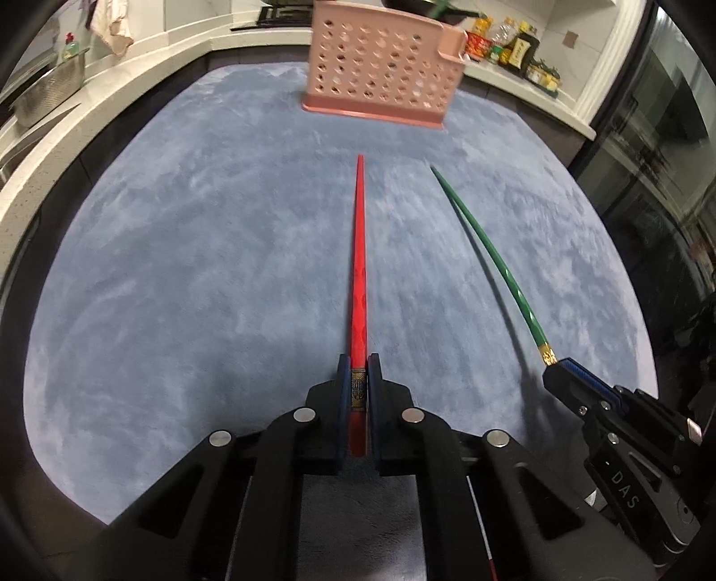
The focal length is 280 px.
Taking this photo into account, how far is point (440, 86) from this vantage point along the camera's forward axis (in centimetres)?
25.5

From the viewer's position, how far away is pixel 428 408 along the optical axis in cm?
14.1

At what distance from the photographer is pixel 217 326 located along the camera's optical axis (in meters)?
0.144

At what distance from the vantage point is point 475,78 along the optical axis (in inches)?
22.20

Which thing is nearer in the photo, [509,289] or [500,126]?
[509,289]

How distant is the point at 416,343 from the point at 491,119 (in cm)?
46.1

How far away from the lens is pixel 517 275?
0.203m

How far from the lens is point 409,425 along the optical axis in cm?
7.1

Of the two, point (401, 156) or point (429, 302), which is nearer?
point (429, 302)

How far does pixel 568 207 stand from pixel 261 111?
1.400 feet

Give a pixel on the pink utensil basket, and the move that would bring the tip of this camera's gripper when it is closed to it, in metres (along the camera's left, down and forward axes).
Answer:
[380, 67], offset (-0.024, -0.282, 0.100)

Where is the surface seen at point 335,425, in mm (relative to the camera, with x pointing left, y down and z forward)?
(7, 39, 74)

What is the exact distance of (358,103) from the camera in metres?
0.274

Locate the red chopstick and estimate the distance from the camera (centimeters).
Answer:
[358,268], 16.8 centimeters

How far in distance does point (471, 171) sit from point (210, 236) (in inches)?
10.47

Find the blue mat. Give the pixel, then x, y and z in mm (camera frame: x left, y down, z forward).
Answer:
[179, 268], at (120, -15, 157)

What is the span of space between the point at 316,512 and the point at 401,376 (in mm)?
91

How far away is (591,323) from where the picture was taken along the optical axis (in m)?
0.195

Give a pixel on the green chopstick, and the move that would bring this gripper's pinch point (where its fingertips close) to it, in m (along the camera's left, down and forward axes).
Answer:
(499,261), offset (-0.106, -0.057, 0.058)

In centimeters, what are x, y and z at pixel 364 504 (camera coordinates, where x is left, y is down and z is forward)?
(-0.3, 11.1, 11.1)
